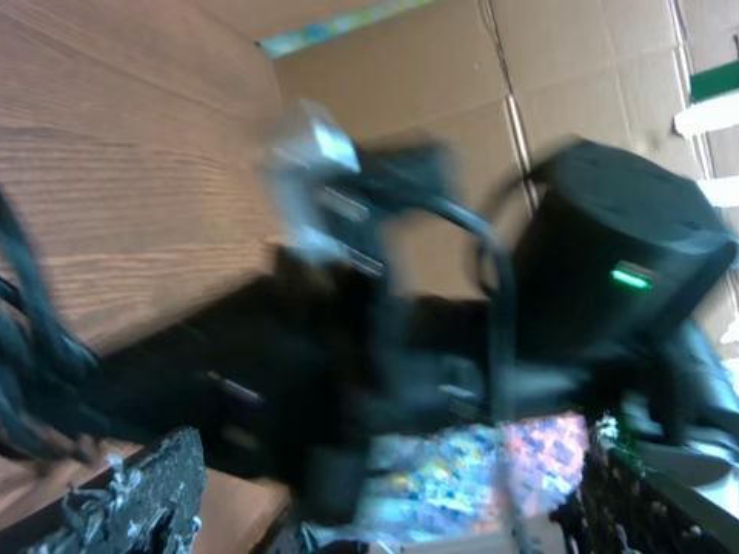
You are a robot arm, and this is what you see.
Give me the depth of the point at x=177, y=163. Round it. approximately 65 cm
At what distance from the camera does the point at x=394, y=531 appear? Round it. approximately 113 cm
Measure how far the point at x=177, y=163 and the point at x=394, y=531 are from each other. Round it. approximately 92 cm
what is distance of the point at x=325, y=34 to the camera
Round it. approximately 102 cm
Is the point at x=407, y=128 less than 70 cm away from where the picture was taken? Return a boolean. false
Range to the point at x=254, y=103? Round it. approximately 91 cm
